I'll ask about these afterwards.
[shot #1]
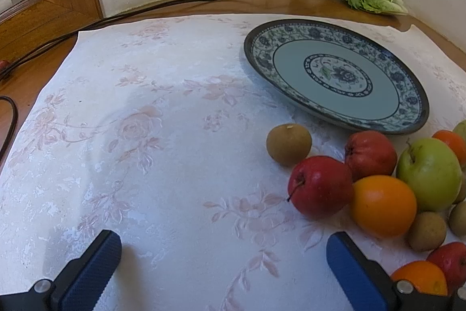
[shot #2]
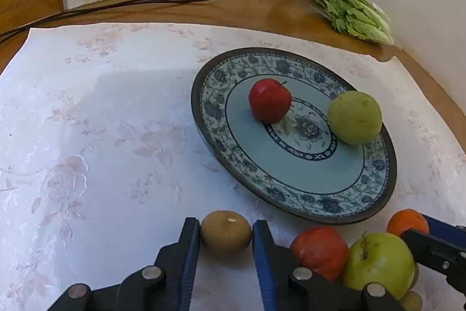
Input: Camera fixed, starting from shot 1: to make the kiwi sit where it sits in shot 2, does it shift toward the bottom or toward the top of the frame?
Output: toward the bottom
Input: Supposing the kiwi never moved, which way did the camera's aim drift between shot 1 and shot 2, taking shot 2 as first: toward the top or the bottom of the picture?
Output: the bottom
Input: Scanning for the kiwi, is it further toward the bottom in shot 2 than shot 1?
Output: yes
